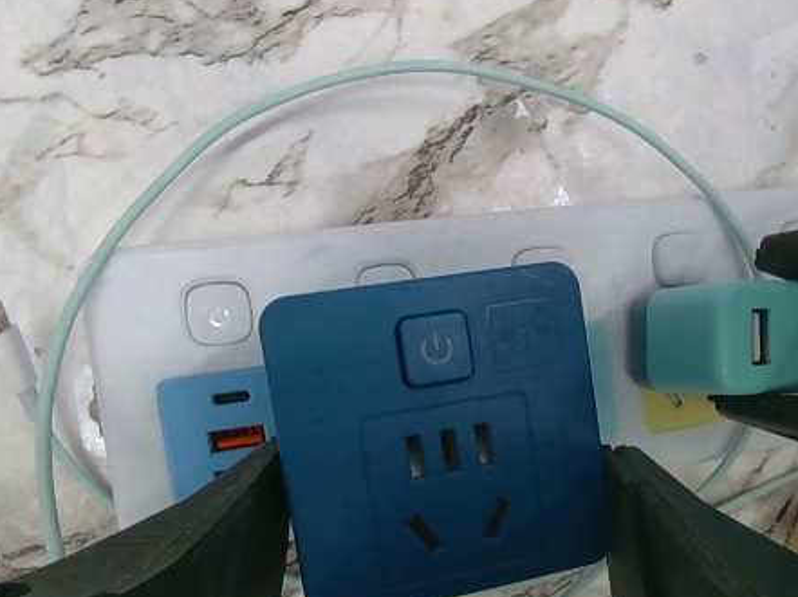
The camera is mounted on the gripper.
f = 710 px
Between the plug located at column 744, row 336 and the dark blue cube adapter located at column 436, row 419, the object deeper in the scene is the plug.
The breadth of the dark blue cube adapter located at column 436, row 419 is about 6 centimetres.
